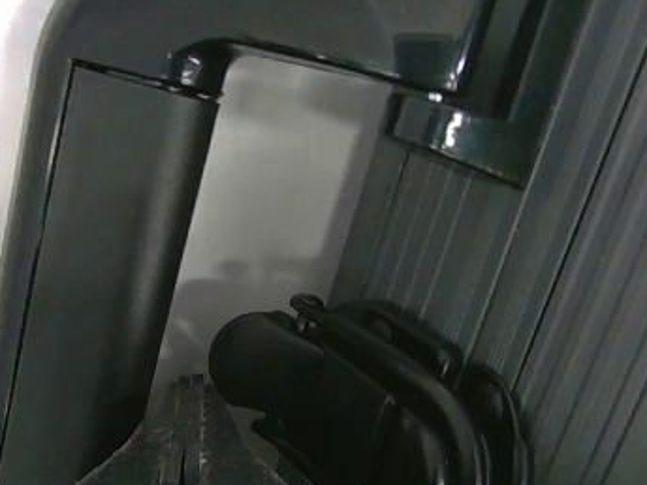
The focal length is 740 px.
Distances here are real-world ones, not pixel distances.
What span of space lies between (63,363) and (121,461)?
0.024 meters

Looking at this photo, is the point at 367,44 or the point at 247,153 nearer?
the point at 367,44

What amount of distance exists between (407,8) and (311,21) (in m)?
0.013

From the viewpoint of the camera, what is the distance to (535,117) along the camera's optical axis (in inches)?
4.37

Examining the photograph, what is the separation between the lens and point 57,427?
11.4 cm

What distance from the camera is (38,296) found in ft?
0.362

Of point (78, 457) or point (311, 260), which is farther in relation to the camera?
point (311, 260)

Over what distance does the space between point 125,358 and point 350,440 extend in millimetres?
39

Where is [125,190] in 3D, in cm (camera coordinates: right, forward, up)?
(-3.0, 10.9, 0.8)

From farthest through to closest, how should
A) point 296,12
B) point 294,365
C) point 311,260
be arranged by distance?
point 311,260 → point 294,365 → point 296,12

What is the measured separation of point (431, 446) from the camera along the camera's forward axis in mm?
110

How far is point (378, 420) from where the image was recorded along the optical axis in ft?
0.383

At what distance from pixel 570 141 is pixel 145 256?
0.064m

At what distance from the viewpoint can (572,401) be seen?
106 mm

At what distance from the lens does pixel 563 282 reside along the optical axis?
0.358ft

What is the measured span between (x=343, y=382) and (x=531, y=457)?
31 mm

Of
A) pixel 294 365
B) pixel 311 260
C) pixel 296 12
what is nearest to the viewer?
pixel 296 12

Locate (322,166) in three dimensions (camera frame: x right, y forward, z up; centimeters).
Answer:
(-0.1, 14.7, 1.5)

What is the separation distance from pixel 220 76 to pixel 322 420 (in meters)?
0.059

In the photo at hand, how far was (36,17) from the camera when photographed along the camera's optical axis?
0.115 m

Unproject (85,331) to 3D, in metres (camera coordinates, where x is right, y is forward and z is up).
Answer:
(-0.037, 0.111, -0.014)

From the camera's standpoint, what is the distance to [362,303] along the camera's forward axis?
13.4cm

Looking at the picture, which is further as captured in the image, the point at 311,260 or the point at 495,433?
the point at 311,260
